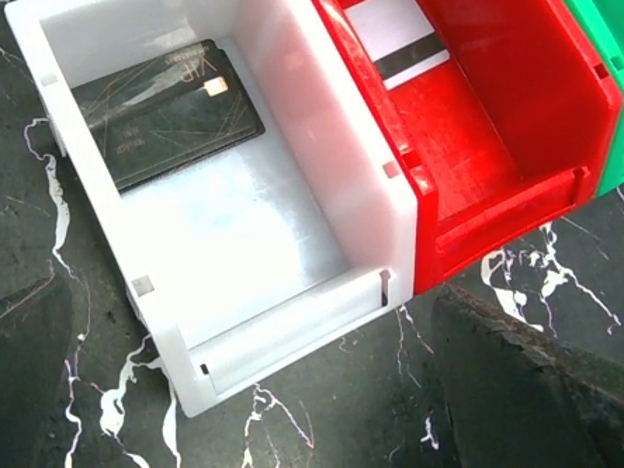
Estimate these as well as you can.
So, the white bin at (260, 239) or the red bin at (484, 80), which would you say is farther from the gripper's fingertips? the red bin
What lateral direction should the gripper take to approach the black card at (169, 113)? left
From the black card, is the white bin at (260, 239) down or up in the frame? down
